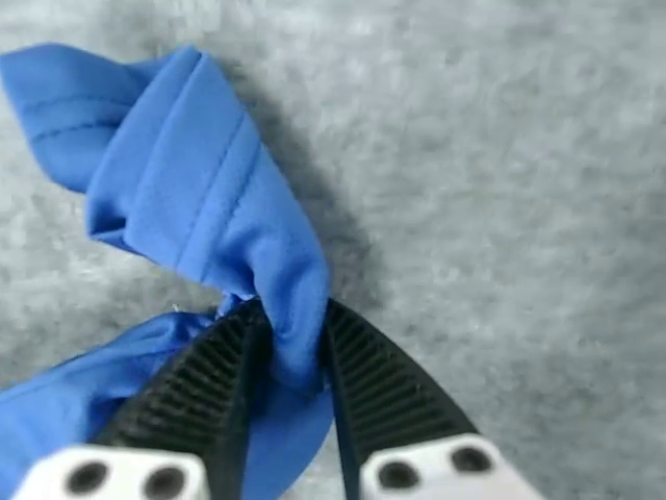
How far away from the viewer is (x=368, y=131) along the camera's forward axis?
0.374 ft

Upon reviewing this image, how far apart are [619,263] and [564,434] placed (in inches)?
2.07

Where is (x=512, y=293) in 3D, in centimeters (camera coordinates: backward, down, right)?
(-12.4, 1.3, 4.9)

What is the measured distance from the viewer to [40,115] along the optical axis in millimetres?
92

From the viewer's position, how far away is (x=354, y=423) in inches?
3.47

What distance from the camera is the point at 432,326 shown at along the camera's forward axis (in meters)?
0.128

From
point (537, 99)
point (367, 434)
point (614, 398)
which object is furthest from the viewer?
point (614, 398)

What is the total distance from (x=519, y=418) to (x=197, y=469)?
0.098 metres

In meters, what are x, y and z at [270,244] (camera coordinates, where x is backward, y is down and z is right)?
(-0.105, 0.000, -0.013)

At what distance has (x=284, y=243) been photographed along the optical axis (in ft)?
0.348

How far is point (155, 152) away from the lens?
0.314 feet

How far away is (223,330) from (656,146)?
0.110 m

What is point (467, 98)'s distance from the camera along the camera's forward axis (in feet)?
0.361

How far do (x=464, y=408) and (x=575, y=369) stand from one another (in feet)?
0.105

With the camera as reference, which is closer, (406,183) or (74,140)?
(74,140)

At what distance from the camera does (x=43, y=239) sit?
0.128 meters

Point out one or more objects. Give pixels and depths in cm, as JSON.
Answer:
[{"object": "blue shirt", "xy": [224, 219], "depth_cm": 10.1}]

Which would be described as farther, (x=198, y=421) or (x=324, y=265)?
(x=324, y=265)
